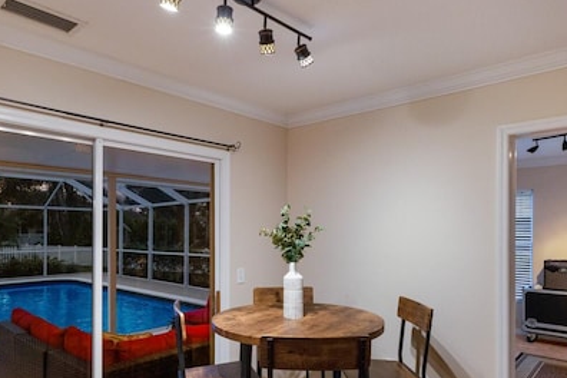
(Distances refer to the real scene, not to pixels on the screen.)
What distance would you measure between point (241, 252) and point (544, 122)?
2213 mm

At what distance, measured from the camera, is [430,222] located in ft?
9.50

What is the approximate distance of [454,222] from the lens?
9.13 feet

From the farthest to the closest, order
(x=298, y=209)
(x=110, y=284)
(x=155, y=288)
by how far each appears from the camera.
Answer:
(x=298, y=209) → (x=155, y=288) → (x=110, y=284)

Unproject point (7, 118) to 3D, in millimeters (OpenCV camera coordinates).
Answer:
(-1410, -353, 2171)

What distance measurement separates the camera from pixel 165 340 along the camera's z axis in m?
2.82

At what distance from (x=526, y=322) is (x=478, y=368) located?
3613 mm

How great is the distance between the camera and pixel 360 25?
2177mm

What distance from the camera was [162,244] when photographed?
314 centimetres

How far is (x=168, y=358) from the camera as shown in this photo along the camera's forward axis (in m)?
2.81

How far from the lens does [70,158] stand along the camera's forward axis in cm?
251

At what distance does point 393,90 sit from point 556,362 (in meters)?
3.84

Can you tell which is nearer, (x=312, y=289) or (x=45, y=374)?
(x=45, y=374)

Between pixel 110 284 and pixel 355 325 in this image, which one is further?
pixel 110 284

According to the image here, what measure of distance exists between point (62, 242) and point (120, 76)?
1078 mm

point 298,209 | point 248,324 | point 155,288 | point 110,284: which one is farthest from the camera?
point 298,209

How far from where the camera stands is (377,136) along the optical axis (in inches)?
127

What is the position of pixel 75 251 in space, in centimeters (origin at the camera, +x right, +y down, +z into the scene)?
(-127, 39, 250)

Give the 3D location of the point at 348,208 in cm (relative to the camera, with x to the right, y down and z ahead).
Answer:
(52, 17, 334)

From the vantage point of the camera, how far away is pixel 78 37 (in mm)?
2313

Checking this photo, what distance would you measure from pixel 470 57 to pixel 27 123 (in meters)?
2.51

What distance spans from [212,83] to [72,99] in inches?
36.5

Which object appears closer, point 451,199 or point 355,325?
point 355,325
